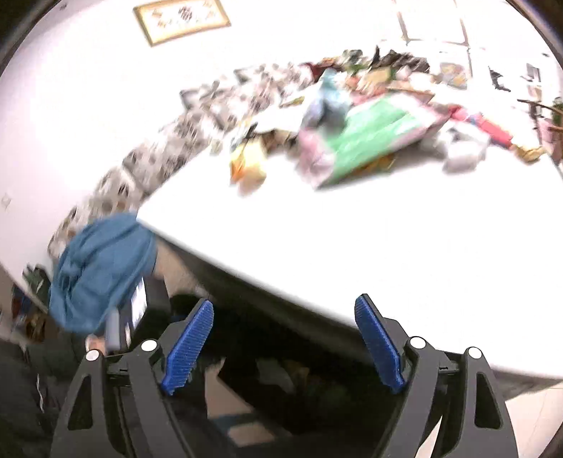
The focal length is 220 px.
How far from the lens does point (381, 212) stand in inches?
6.85

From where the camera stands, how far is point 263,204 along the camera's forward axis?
243 millimetres

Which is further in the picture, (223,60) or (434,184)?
(223,60)

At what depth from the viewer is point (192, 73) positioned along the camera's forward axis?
4.668ft

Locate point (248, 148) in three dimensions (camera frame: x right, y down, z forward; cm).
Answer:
(-5.0, -12.3, 31.8)

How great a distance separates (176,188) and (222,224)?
23.6cm

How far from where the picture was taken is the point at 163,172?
1256mm

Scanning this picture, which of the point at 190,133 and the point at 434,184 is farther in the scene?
the point at 190,133

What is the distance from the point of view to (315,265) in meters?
0.159

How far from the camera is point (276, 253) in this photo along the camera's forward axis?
0.181 metres

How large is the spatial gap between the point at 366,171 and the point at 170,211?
0.301 meters

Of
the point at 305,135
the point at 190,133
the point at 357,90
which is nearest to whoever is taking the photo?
the point at 305,135

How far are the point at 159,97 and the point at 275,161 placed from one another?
1626mm

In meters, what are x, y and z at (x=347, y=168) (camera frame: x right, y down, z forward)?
(0.068, -0.063, 0.214)

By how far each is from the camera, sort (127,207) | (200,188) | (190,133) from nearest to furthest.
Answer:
(200,188) < (127,207) < (190,133)

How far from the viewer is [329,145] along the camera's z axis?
0.736 feet

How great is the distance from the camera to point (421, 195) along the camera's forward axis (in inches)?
6.74

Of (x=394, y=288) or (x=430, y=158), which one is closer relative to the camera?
(x=394, y=288)

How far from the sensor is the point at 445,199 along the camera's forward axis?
0.158 metres

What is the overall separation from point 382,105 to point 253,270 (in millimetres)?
243

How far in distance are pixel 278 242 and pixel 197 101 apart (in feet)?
5.829

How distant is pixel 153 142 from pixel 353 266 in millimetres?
1485

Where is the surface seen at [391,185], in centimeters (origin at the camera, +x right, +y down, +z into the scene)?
(10.8, -4.4, 19.5)
